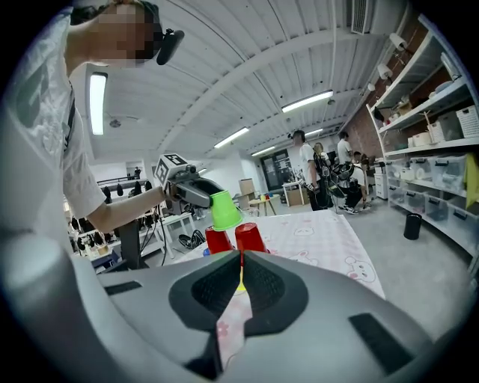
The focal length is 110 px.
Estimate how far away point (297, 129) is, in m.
4.192
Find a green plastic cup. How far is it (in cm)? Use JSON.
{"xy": [225, 215], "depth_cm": 23.2}
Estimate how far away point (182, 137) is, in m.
2.839
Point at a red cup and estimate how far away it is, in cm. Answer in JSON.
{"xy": [218, 242], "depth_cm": 26.6}
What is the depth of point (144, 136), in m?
2.102
